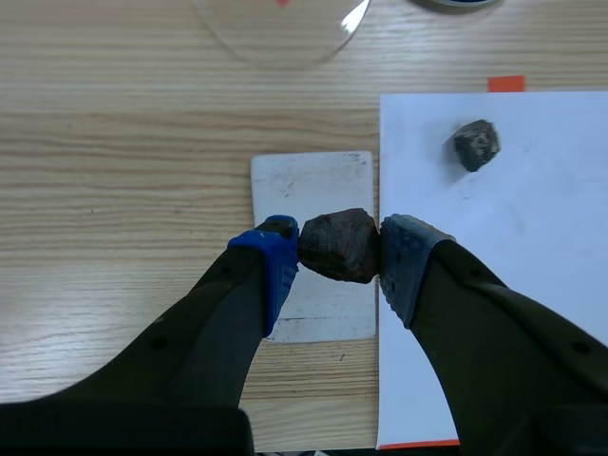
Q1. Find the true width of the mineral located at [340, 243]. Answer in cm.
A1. approximately 3.0cm

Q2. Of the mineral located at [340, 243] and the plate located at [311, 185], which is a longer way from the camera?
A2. the plate

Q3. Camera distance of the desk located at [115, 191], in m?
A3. approximately 0.203m

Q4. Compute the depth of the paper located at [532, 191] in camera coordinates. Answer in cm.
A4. approximately 20.7cm

